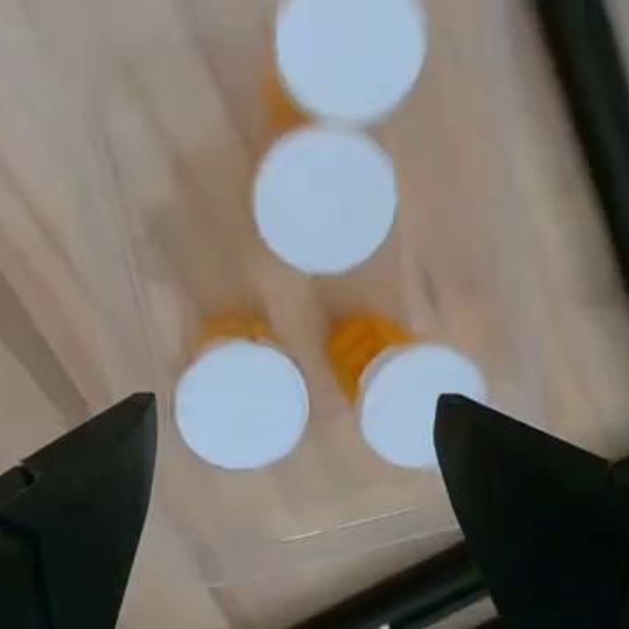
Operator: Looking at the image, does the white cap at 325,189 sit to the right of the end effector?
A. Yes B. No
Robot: A. Yes
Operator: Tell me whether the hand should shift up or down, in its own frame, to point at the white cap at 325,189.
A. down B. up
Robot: B. up
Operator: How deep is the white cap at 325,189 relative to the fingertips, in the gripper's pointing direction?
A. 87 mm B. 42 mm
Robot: A. 87 mm
